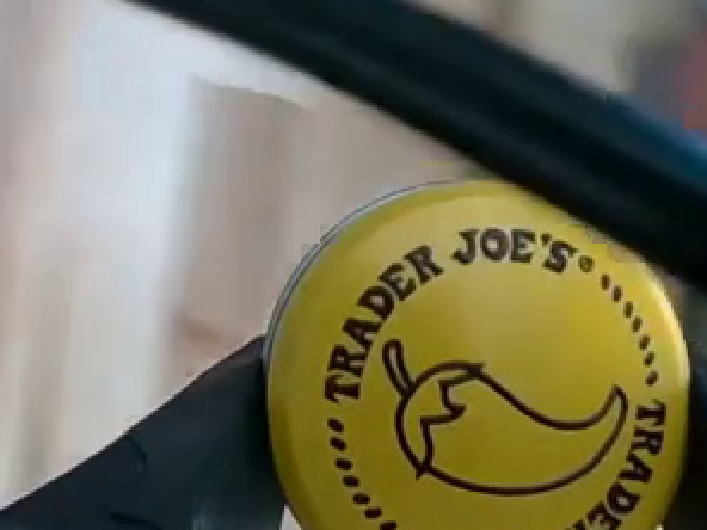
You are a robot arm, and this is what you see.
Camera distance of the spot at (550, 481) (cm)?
about 8.4 cm
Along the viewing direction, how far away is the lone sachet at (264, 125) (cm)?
not in the image
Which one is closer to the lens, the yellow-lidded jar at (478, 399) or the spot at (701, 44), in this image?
the yellow-lidded jar at (478, 399)
